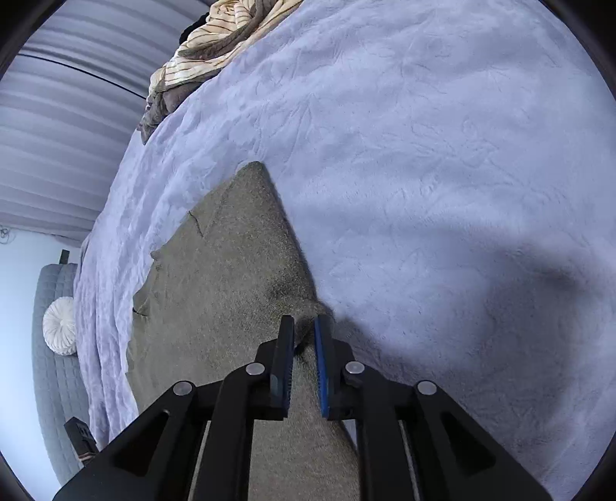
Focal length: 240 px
(1) From the camera's point of view, which is nearer: the spot at [420, 292] or the spot at [347, 308]?
Solution: the spot at [420, 292]
(2) From the camera's point of view, which is nearer: the spot at [146, 277] or the spot at [448, 376]?
Solution: the spot at [448, 376]
(3) Taking depth into account, what's the distance between the spot at [444, 161] and the spot at [146, 277] in centimeters? Write numbers in words.
Solution: thirty-seven centimetres
(4) please estimate depth for the spot at [444, 161]
I need it in centimeters. Write numbers in words.
Solution: ten centimetres
(5) What distance is the spot at [427, 254] from the camera at in centimeters? Write numbers in words.
Solution: ten centimetres
(6) I want to know how far the spot at [426, 134] is from the camera. I need it in centimeters. Write numbers in words.
Solution: eleven centimetres
